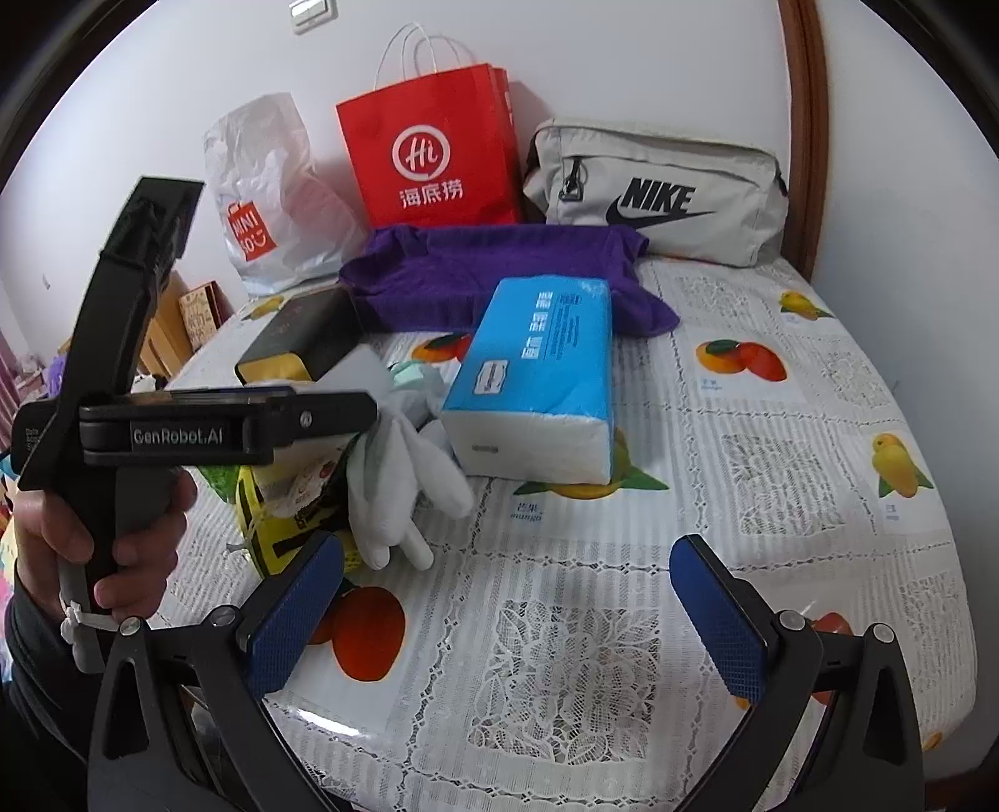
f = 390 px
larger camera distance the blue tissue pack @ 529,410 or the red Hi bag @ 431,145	the red Hi bag
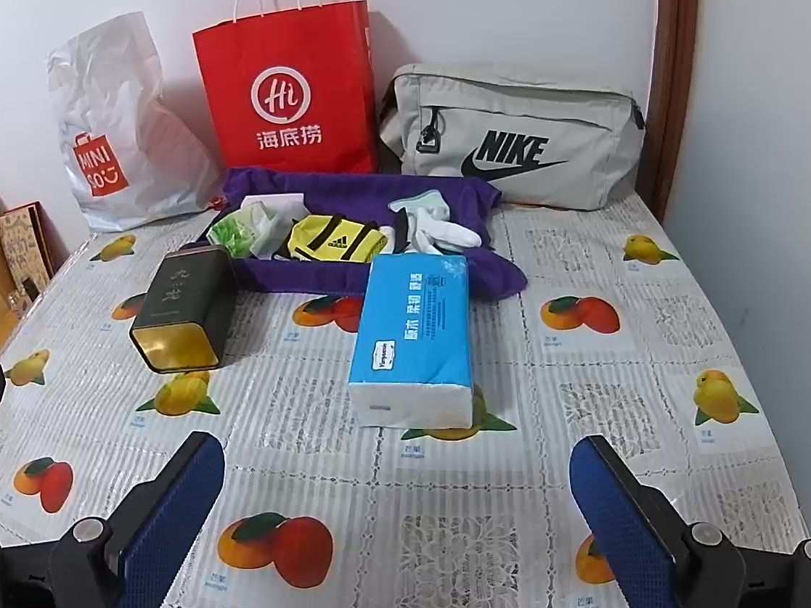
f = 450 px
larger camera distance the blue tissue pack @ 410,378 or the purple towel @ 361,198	the purple towel
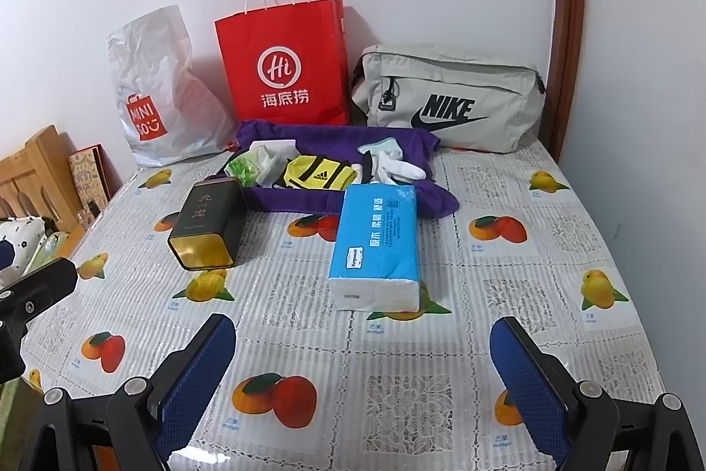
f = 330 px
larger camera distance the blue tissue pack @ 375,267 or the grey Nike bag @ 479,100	the grey Nike bag
